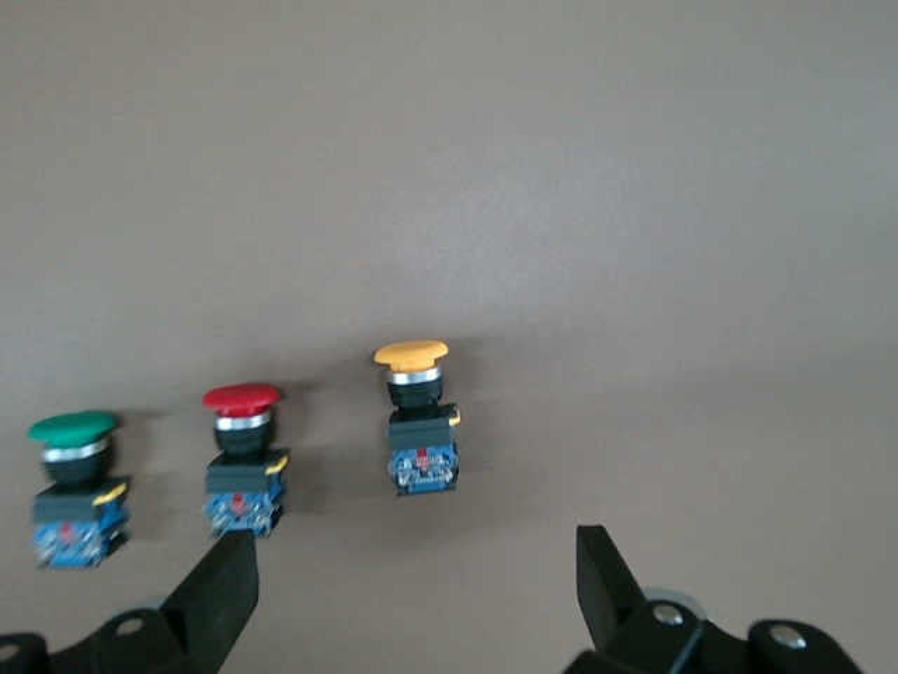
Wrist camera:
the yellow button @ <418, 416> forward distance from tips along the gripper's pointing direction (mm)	132
